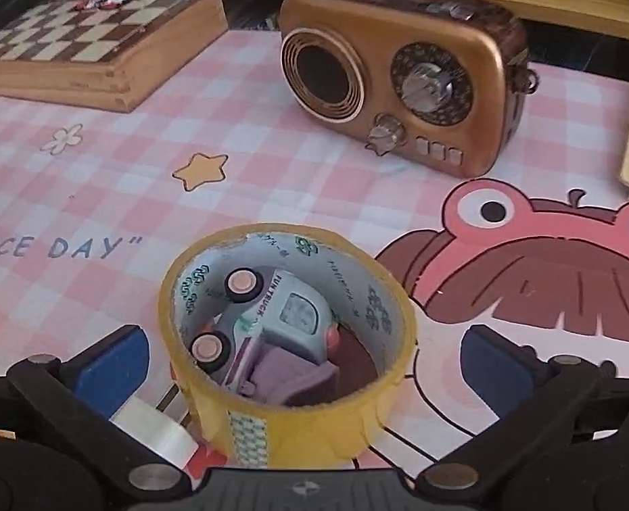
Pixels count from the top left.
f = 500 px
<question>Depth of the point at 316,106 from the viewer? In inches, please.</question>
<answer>11.4 inches</answer>
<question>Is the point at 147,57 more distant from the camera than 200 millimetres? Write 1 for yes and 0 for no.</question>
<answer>1</answer>
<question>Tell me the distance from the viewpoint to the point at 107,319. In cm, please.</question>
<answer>23.8 centimetres</answer>
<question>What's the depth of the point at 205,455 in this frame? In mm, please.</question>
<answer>187 millimetres</answer>
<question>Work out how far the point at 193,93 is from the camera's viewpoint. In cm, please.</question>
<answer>36.5 centimetres</answer>
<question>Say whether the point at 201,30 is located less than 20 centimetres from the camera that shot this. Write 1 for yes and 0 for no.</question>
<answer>0</answer>
